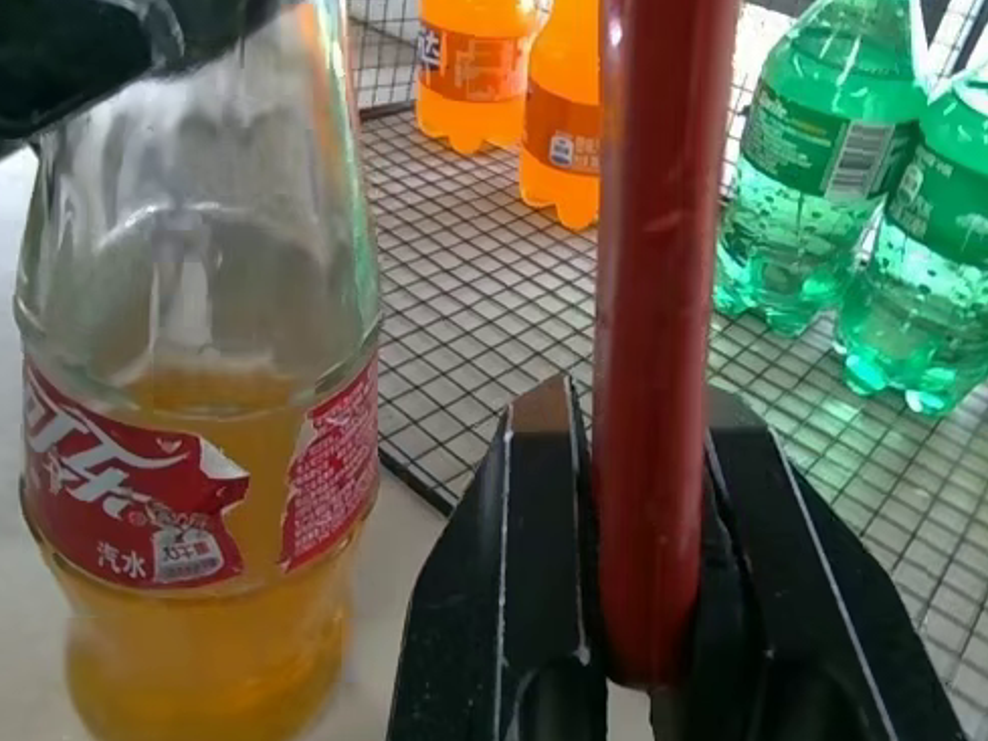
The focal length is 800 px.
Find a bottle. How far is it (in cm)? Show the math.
Position in the image: (199, 388)
Endpoints: (15, 310), (378, 310)
Size in pixels = 378 − 15 = 363 px
Physical size ≈ 5.7 cm
Depth = focal length × physical size ÷ size in pixels = 800 × 5.7 ÷ 363 = 12.6 cm
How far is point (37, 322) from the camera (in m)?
0.121
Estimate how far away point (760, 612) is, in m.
0.060
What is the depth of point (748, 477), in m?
0.072
